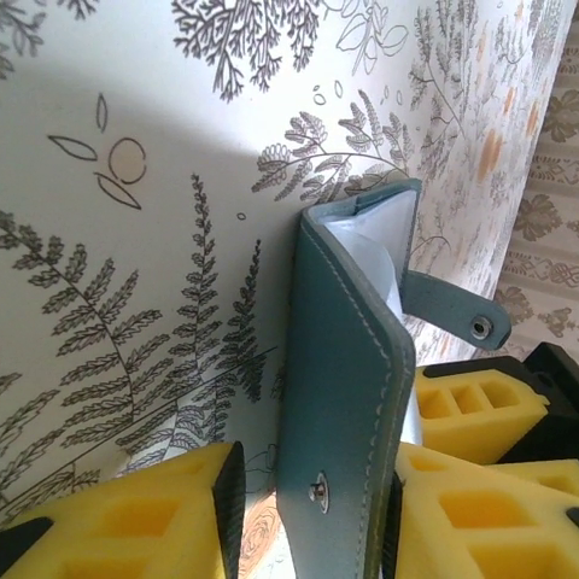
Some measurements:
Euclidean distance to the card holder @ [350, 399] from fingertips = 0.017 m.
